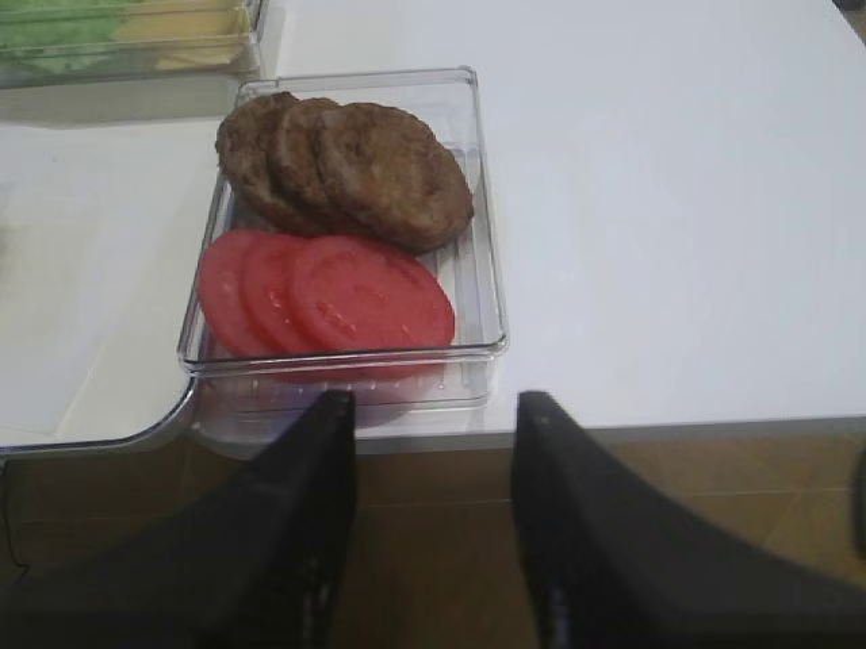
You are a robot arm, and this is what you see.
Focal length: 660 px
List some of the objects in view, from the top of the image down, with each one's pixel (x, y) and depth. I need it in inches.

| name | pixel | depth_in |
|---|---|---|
| green lettuce | [48, 35] | 16.9 |
| clear plastic tray | [46, 42] | 16.7 |
| brown burger patty | [244, 138] | 13.0 |
| brown burger patty | [291, 156] | 12.8 |
| brown burger patty | [382, 166] | 13.3 |
| red tomato slice | [265, 271] | 11.7 |
| red tomato slice | [345, 292] | 11.8 |
| red tomato slice | [222, 307] | 10.9 |
| clear plastic tray | [462, 372] | 12.2 |

